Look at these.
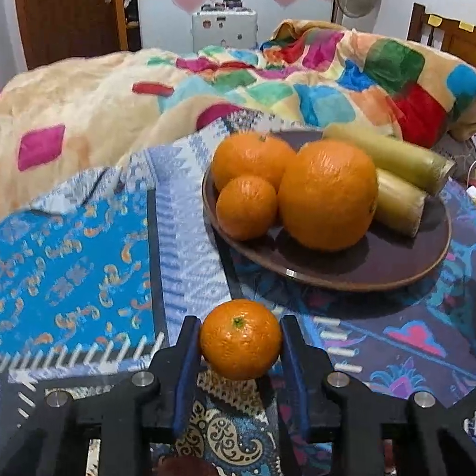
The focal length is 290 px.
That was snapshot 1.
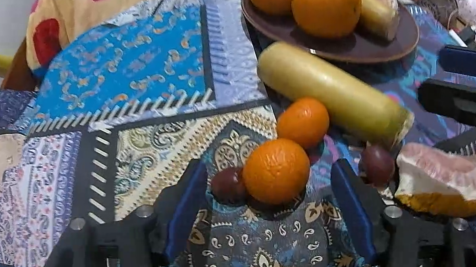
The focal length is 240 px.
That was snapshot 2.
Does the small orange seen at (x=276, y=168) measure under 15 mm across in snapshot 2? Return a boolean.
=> False
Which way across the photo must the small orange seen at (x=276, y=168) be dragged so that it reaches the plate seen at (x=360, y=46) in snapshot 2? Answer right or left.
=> Right
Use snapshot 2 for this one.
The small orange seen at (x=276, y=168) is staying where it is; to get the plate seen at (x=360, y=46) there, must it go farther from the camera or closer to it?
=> Closer
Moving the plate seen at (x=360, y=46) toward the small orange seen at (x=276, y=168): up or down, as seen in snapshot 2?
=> Down
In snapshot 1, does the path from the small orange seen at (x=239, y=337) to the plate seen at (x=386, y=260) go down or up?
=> Up
